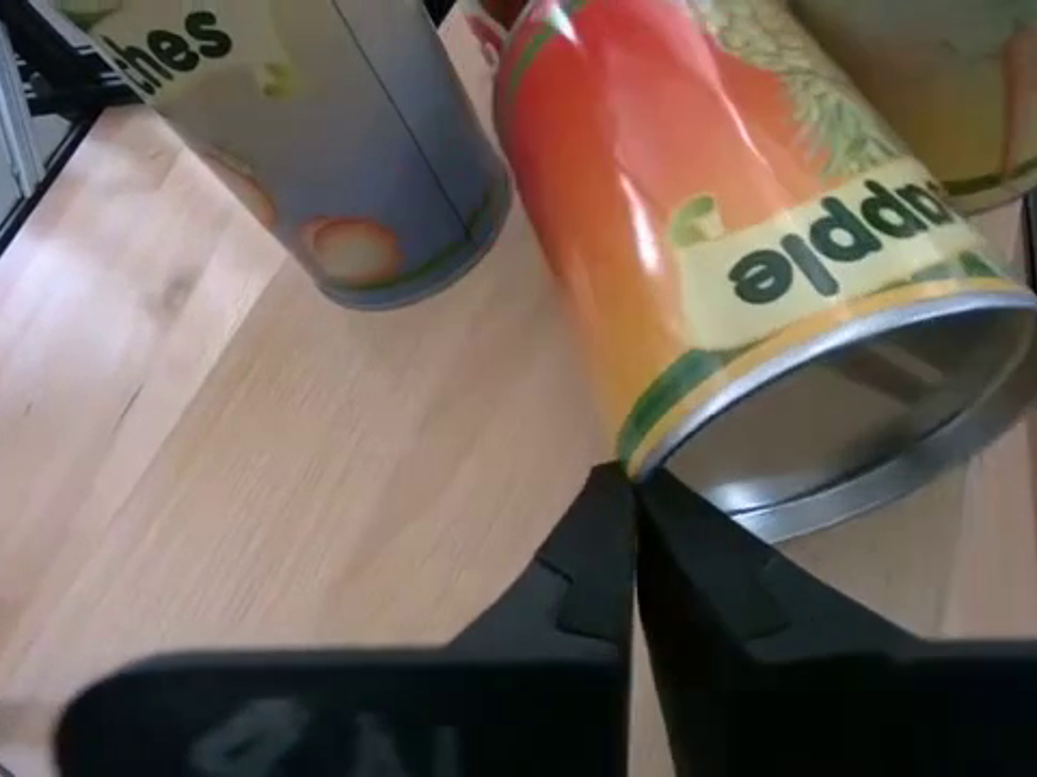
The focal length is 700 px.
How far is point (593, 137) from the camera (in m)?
0.118
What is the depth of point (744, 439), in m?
0.135
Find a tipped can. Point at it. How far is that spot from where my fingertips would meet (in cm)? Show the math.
Where the fingertips would meet: pixel (634, 508), depth ≈ 10.9 cm
Tipped can: pixel (785, 257), depth ≈ 9.6 cm
Forward = object depth - fingertip depth = 9.6 - 10.9 = -1.3 cm
Right of the fingertips ≈ 1.9 cm
Down from the fingertips ≈ -3.6 cm
Total distance = √(forward² + right² + down²) = √((-1.3)² + 1.9² + (-3.6)²) = 4.3 cm
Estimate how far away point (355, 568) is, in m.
0.156
